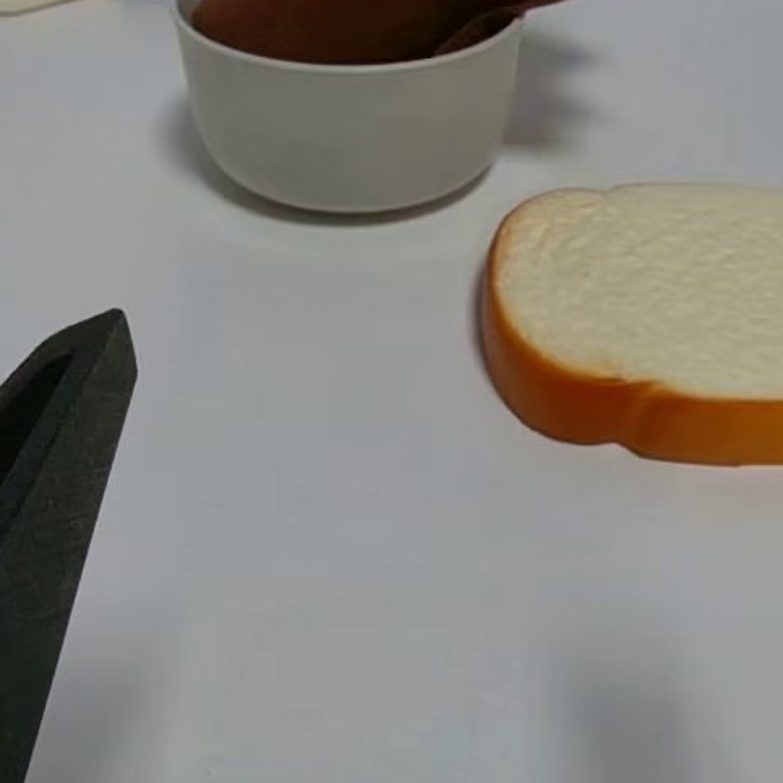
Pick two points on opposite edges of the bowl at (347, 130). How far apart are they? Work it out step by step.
Real size ~ 10.6 cm
Opposite edges: (179, 45), (502, 143)
Size in pixels = sqrt((502 - 179)**2 + (143 - 45)**2) = 338 px
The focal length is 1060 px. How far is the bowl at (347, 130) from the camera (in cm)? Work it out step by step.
Distance from the camera = focal length * real size / size in pixels = 1060 * 10.6 / 338 = 33.2 cm
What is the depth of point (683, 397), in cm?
25.5
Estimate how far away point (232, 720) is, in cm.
20.9
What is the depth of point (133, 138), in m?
0.384
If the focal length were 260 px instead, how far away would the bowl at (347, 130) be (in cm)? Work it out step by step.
Distance from the camera = focal length * real size / size in pixels = 260 * 10.6 / 338 = 8.2 cm
